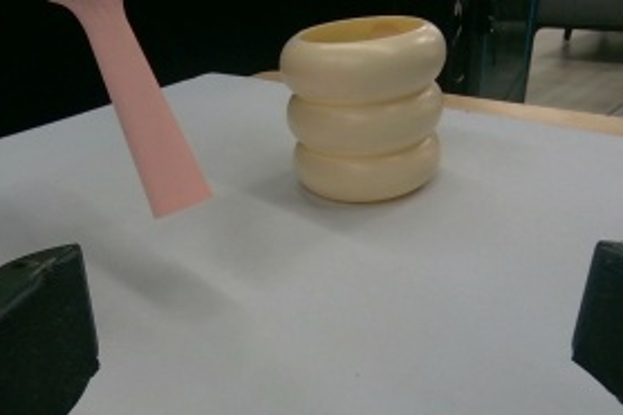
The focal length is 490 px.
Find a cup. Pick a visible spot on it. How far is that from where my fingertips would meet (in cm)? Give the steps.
Where the fingertips would meet: at (338, 297), depth ≈ 11.2 cm
Cup: at (361, 63), depth ≈ 27.0 cm
Ahead = object depth - fingertip depth = 27.0 - 11.2 = 15.8 cm
Right of the fingertips ≈ 2.6 cm
Down from the fingertips ≈ -12.0 cm
Straight-line distance = sqrt(ahead^2 + right^2 + down^2) = sqrt(15.8^2 + 2.6^2 + (-12.0)^2) = 20.0 cm
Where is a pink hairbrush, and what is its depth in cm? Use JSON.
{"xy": [166, 164], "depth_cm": 22.5}
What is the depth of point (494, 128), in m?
0.41
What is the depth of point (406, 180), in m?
0.31
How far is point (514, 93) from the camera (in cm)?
196.1
